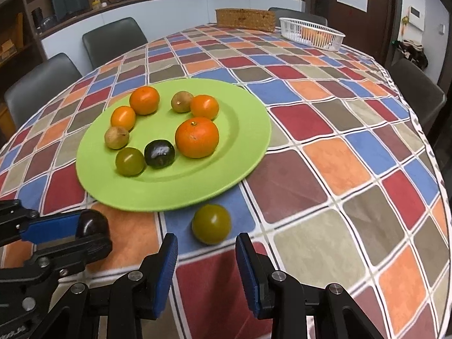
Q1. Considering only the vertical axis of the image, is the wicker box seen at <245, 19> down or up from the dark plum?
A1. up

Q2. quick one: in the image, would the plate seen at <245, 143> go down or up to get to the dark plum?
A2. down

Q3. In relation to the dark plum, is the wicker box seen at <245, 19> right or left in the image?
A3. right

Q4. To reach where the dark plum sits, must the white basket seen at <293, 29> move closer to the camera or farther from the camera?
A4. closer

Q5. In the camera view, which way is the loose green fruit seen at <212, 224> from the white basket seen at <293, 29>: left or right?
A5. left

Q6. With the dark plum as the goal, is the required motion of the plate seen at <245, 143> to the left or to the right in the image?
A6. left

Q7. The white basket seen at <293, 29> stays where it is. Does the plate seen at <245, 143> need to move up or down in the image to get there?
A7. up

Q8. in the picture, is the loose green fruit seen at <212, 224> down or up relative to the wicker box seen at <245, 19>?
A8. down

